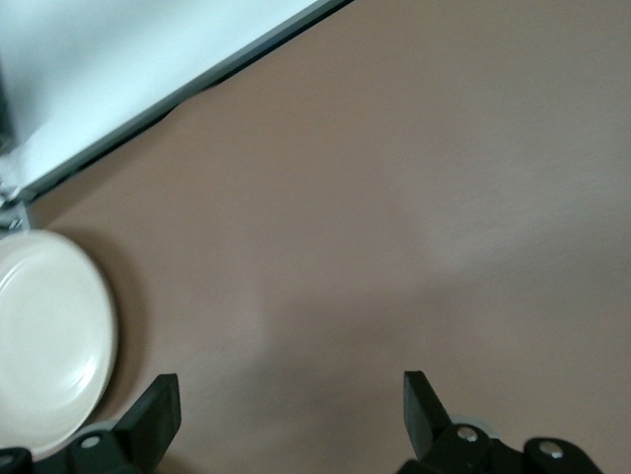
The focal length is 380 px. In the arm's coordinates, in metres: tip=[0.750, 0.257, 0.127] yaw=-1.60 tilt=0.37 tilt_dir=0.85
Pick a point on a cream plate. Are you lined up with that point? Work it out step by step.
Cream plate: pixel (39, 336)
Going straight down, the gripper lands at: (352, 336)
Gap right in the image ≈ -0.306 m
Gap up in the image ≈ -0.006 m
Image right, in the arm's axes = (cos(yaw), sin(yaw)) = (cos(-1.60), sin(-1.60)) = (-0.029, -1.000)
Image up, in the arm's axes = (-sin(yaw), cos(yaw)) = (1.000, -0.029)
Move = gap right × image right + gap up × image up = -0.306 × (-0.029, -1.000) + (-0.006) × (1.000, -0.029) = (0.003, 0.306) m
New position = tip + move = (0.750, 0.257) + (0.003, 0.306) = (0.753, 0.563) m
Distance to move = √(0.003² + 0.306²) = 0.306 m
Lined up (within 0.02 m)? 0.306 ≥ 0.02, so no
